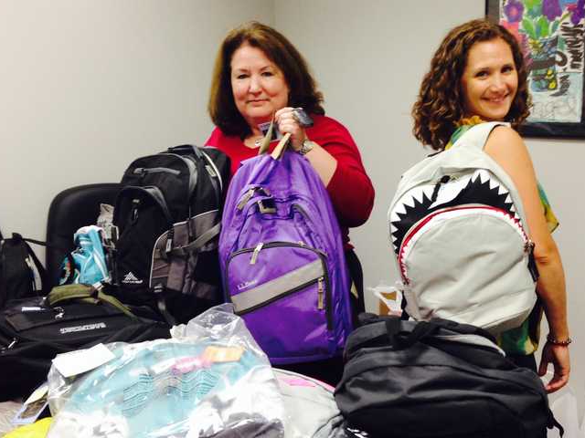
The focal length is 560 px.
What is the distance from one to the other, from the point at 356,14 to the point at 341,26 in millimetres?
98

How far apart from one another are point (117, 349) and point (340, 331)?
48 cm

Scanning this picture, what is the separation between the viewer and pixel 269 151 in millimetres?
1473

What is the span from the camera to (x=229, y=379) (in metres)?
0.96

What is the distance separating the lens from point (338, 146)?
150 centimetres

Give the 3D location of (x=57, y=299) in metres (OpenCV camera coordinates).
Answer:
(-0.62, 0.21, 1.50)

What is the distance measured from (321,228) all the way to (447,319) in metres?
0.43

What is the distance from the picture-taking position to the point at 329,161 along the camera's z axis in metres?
1.40

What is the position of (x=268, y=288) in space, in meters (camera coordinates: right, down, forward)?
(-0.05, 0.16, 1.27)

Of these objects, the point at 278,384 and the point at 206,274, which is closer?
the point at 278,384

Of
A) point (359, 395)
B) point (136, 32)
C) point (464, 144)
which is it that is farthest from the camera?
point (136, 32)

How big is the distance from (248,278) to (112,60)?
1315 millimetres

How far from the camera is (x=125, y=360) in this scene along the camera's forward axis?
40.8 inches

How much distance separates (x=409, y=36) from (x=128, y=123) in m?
1.22

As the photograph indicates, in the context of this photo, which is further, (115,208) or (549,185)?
(549,185)

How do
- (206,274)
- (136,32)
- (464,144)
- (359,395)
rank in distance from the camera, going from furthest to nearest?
(136,32) → (206,274) → (464,144) → (359,395)

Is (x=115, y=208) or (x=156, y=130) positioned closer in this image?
(x=115, y=208)

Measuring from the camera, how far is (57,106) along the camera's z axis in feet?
6.68

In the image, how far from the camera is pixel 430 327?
0.89m

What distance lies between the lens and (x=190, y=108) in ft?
8.23

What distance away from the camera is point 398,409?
0.83 m

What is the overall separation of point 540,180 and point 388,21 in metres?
0.94

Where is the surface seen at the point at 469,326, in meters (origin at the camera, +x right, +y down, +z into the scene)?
(0.29, 0.18, 0.92)
